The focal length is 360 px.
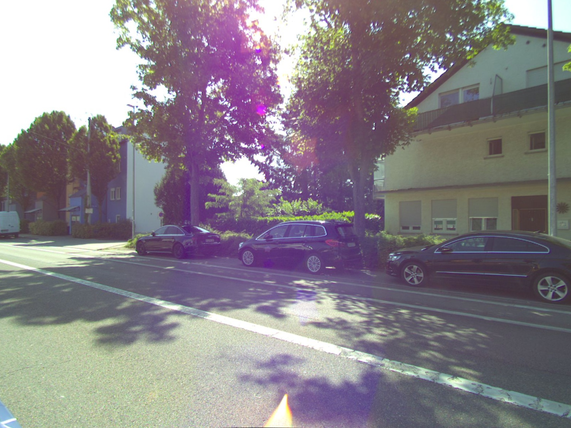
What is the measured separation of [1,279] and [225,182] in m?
16.1

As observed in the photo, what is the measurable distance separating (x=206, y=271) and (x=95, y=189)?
25885 mm

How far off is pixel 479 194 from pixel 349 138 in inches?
337

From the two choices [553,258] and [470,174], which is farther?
[470,174]

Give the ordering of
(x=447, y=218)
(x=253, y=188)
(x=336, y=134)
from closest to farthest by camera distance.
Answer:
1. (x=336, y=134)
2. (x=447, y=218)
3. (x=253, y=188)

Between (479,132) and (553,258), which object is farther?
(479,132)

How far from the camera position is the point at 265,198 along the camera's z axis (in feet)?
77.5

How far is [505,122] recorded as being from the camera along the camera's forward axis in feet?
53.8

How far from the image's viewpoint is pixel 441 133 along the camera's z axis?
18.3m

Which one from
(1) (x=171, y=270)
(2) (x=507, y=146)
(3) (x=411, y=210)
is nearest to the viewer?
(1) (x=171, y=270)

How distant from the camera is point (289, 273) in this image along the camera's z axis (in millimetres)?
11164

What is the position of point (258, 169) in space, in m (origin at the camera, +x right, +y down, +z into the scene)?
(-2.83, -4.41, 36.42)

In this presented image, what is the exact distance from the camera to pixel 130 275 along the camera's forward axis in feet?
31.4

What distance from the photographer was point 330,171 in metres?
36.1

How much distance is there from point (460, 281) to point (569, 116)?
1155 cm

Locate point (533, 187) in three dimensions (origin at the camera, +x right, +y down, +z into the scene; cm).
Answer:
(1068, -111, 1612)

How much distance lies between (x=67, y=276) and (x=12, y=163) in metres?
45.1

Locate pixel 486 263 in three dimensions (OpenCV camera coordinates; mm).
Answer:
(4385, 1048, 8107)

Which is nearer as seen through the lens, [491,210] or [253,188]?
[491,210]

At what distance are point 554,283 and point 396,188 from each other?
13466 mm

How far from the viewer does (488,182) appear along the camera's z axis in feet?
57.0

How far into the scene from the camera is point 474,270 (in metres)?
8.31

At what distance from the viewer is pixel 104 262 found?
1307 cm
